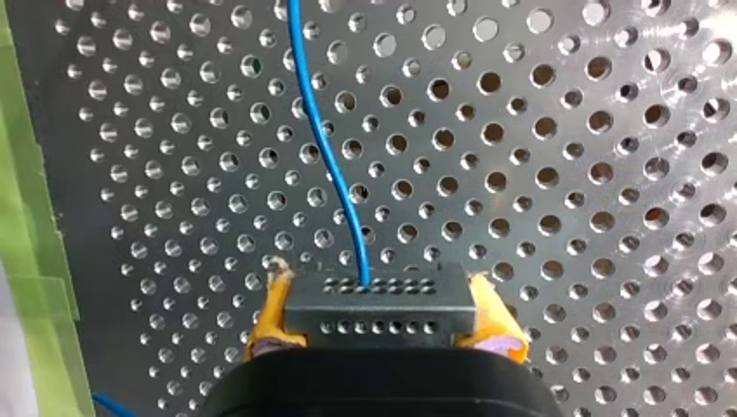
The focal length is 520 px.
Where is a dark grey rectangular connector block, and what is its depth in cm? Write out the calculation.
Position in the image: (412, 310)
Edges: (285, 314), (474, 304)
Span in pixels = √((474 - 285)² + (314 - 304)²) = 189 px
True span ≈ 4.0 cm
Depth = focal length × true span / span in pixels = 520 × 4.0 / 189 = 11.0 cm
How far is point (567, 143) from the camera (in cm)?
20.9
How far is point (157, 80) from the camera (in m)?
0.241
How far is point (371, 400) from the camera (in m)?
0.074
